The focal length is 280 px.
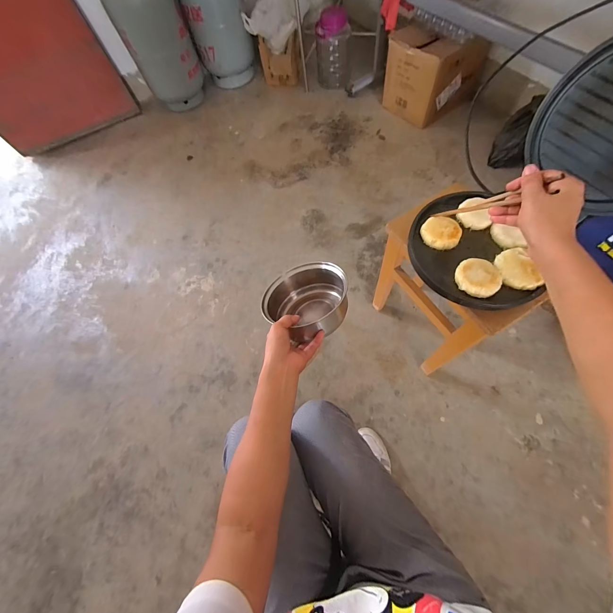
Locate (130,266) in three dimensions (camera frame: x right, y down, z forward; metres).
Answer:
(-0.743, -0.170, 1.189)

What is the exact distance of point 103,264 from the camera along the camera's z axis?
1.194m

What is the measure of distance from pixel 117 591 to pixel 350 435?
78.7 centimetres

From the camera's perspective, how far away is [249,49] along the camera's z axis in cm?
157.9

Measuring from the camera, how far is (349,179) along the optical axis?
126.8cm

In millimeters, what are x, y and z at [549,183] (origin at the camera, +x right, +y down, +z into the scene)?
(297, -150, 344)

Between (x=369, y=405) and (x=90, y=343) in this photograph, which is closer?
(x=369, y=405)

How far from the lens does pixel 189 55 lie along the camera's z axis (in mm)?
1491

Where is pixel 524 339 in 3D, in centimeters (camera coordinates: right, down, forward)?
(69.9, 10.5, 90.1)

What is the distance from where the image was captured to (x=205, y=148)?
1.493m

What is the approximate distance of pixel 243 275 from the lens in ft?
3.685

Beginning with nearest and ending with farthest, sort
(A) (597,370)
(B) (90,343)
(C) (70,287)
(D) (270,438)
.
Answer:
(A) (597,370), (D) (270,438), (B) (90,343), (C) (70,287)

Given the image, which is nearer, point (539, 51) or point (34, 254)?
point (539, 51)

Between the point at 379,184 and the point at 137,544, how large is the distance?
4.919 feet

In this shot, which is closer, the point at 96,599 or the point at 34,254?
the point at 96,599

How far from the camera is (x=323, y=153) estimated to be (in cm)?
136.3

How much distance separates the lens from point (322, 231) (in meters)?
1.169

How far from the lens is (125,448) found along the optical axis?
0.860 metres

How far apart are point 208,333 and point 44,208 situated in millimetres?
1177

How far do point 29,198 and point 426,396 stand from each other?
6.769 feet

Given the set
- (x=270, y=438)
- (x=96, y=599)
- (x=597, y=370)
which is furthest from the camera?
(x=96, y=599)

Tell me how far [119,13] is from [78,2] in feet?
0.942

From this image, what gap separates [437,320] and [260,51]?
172.9 centimetres
